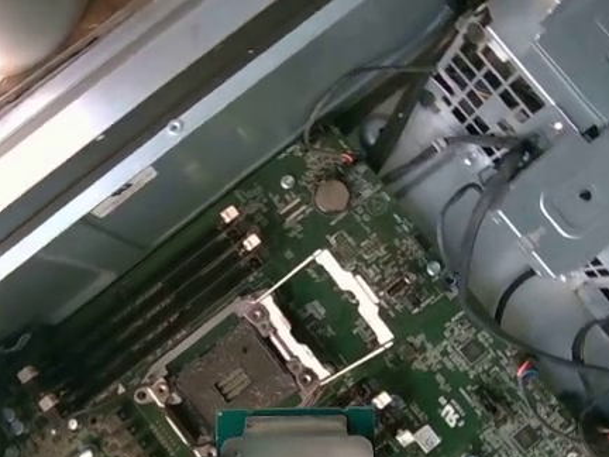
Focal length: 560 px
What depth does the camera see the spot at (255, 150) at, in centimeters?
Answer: Somewhere near 30.9 cm.
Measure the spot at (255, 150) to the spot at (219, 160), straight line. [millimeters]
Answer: Approximately 35 mm.
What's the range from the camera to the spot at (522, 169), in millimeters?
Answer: 273 mm from the camera.
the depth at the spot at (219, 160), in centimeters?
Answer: Depth: 27.8 cm.
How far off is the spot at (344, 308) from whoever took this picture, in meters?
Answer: 0.330 m from the camera.
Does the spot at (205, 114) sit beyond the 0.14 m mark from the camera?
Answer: yes
